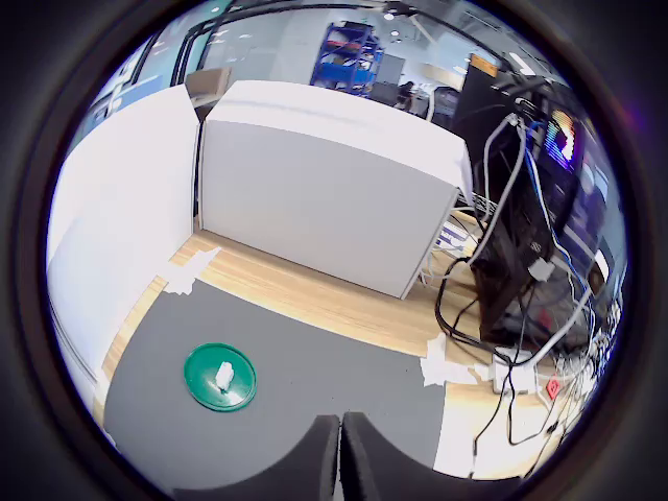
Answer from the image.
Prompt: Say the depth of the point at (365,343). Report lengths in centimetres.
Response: The camera is 34.8 centimetres from the point at (365,343).

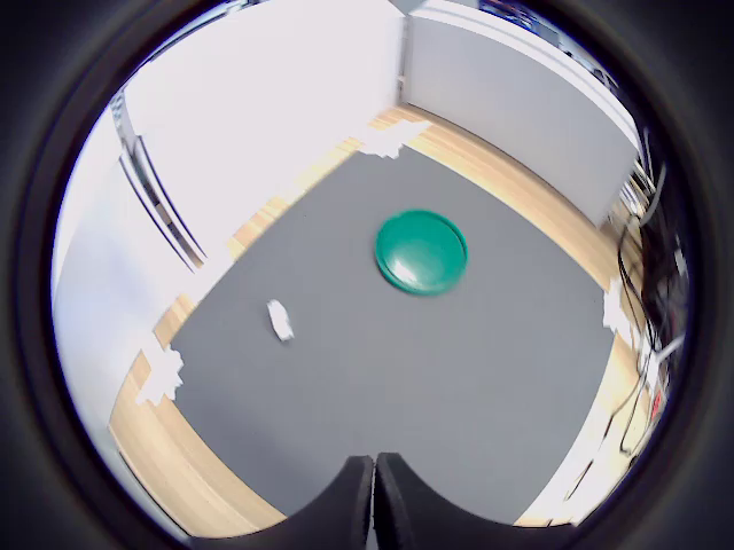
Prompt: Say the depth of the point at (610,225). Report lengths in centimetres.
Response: The camera is 33.2 centimetres from the point at (610,225).

